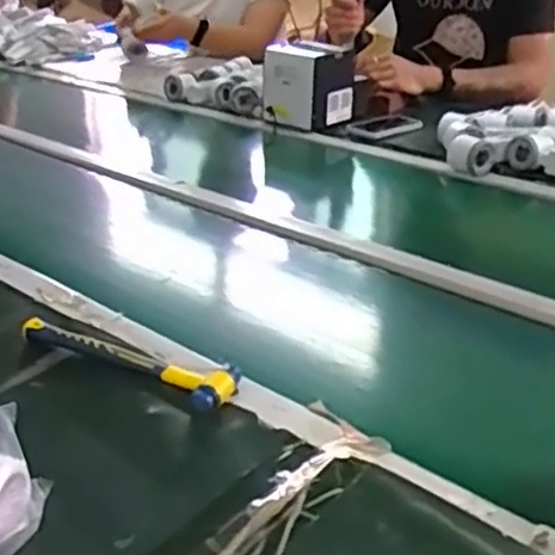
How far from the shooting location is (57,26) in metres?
2.104

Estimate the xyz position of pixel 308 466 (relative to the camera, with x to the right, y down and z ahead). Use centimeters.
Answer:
(2.4, 15.2, 66.0)

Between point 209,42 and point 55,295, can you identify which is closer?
point 55,295

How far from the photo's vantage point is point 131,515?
616mm

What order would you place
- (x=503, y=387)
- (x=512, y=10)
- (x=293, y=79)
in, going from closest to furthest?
1. (x=293, y=79)
2. (x=512, y=10)
3. (x=503, y=387)

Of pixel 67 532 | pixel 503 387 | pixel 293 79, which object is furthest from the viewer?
pixel 503 387

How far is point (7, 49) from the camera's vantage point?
6.547ft

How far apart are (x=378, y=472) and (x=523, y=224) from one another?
1.518 metres

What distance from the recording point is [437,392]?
6.577ft

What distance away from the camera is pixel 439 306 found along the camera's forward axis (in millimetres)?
1992

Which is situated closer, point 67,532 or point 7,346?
point 67,532

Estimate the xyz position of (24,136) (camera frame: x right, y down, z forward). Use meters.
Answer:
(-0.482, -0.269, 1.456)

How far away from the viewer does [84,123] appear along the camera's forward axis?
205.6cm

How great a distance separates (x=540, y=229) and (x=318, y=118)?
0.833 m

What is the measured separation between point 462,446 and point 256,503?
140.6cm

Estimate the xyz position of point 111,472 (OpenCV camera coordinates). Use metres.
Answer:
(-0.137, 0.158, 0.653)

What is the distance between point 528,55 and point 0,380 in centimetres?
135.6

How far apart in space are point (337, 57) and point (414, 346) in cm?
86.5

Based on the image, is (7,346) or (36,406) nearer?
(36,406)

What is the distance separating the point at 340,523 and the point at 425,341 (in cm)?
145.3

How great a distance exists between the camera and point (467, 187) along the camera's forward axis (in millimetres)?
1283

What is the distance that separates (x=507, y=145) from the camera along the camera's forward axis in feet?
4.285

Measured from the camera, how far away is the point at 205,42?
6.335 ft
